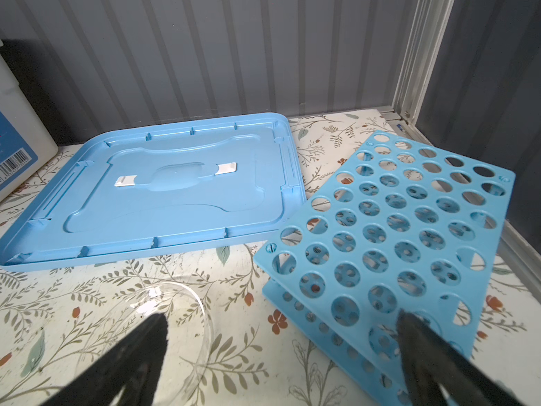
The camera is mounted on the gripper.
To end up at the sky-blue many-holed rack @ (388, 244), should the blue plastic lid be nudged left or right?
right
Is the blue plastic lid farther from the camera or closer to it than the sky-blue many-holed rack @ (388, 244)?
farther
